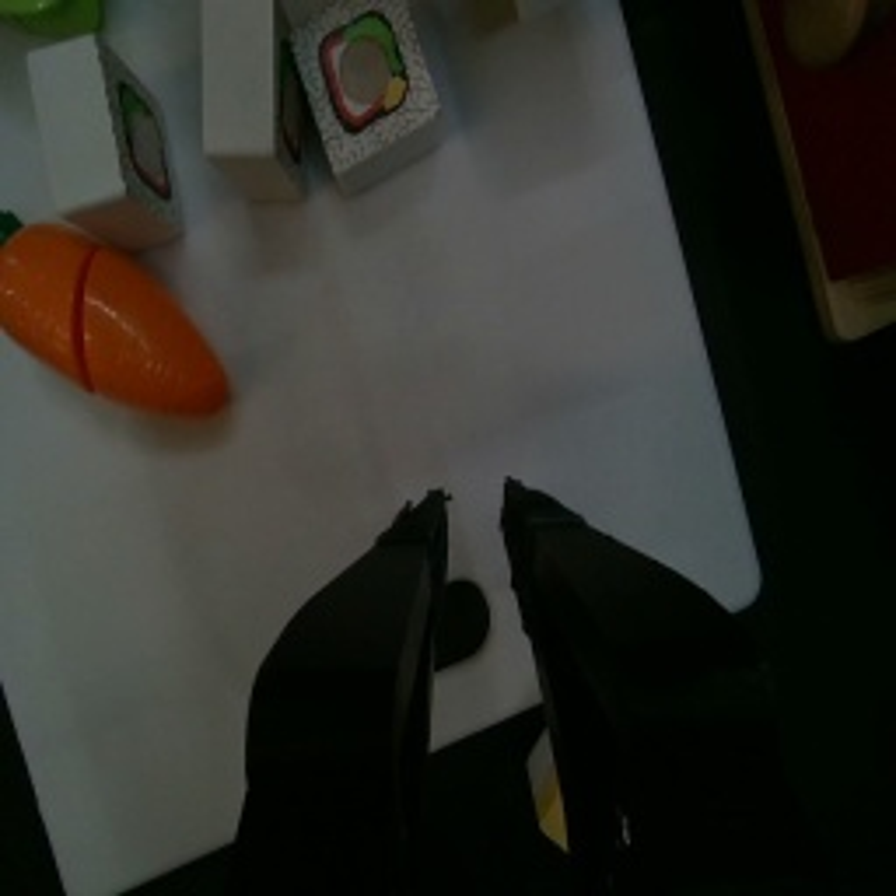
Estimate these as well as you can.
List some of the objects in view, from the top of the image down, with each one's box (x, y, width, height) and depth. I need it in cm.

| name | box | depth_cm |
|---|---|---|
| white cutting board | [0, 0, 760, 896] | 20.5 |
| white box | [203, 0, 101, 203] | 16.5 |
| white box | [294, 0, 147, 192] | 18.1 |
| white box | [28, 35, 154, 213] | 16.8 |
| yellow object | [382, 77, 24, 35] | 18.0 |
| orange toy carrot | [0, 214, 228, 202] | 17.7 |

